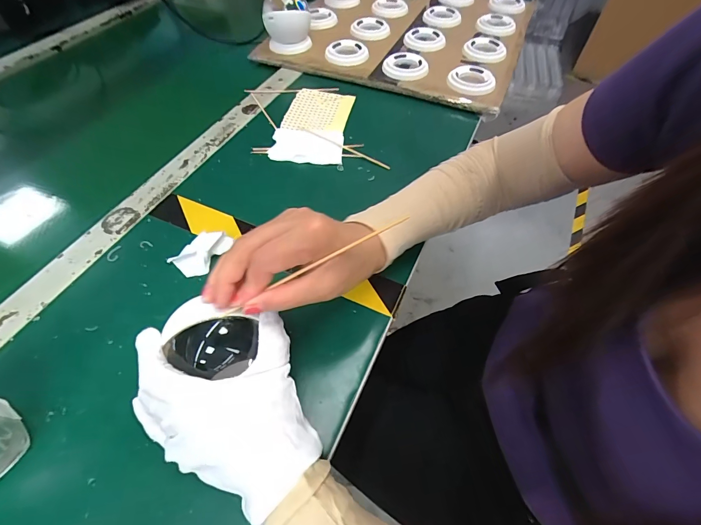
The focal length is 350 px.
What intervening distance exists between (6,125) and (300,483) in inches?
46.10

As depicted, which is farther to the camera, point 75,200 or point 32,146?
point 75,200

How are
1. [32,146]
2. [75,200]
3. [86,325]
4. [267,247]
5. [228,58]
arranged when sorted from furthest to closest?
[75,200]
[32,146]
[228,58]
[86,325]
[267,247]

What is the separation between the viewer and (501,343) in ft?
1.34

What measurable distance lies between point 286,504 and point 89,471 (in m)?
0.16

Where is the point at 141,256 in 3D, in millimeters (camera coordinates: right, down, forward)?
(-218, -7, 368)

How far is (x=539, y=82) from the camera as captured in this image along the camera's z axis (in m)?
2.33

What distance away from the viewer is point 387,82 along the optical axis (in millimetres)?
554

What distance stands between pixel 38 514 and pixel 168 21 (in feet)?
3.32

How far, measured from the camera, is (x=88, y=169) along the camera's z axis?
1.17 meters

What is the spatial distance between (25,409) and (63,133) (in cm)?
104.4

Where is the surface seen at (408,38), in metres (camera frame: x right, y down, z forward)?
(0.106, -0.415, 0.650)

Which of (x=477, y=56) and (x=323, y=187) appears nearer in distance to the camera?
(x=323, y=187)

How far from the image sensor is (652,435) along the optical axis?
20.4 cm

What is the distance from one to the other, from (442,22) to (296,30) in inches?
11.46

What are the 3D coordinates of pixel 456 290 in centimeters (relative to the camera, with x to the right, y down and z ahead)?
(37.9, 10.1, 126.0)

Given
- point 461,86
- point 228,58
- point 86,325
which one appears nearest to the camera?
point 86,325

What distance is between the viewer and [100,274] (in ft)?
1.16

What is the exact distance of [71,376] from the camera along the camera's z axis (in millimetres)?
297

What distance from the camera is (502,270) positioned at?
1.24 m

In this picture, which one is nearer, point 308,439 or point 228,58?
point 308,439

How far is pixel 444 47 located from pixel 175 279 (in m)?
0.59

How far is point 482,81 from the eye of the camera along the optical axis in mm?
545
